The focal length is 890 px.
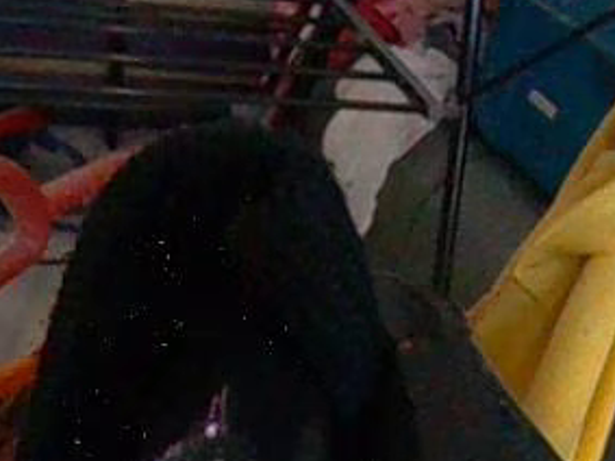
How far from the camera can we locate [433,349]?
2.81 inches

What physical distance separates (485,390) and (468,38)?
74.1 centimetres

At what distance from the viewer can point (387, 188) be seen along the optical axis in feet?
3.315

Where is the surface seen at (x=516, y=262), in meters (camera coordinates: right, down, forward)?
(0.055, 0.008, 0.234)

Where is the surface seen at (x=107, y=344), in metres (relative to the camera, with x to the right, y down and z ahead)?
(-0.016, 0.009, 0.068)

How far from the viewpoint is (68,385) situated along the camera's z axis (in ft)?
0.217

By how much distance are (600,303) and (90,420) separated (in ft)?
0.566

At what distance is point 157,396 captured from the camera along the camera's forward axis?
0.227 ft

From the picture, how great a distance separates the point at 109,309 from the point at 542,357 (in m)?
0.173

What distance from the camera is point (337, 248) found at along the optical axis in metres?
0.070

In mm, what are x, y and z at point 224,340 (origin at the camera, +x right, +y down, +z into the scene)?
(-7, 9, 69)

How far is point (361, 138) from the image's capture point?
1.009 m

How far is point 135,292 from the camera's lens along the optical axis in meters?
0.069

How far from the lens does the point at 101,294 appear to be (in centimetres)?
6.8

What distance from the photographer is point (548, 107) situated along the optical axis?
0.844 meters
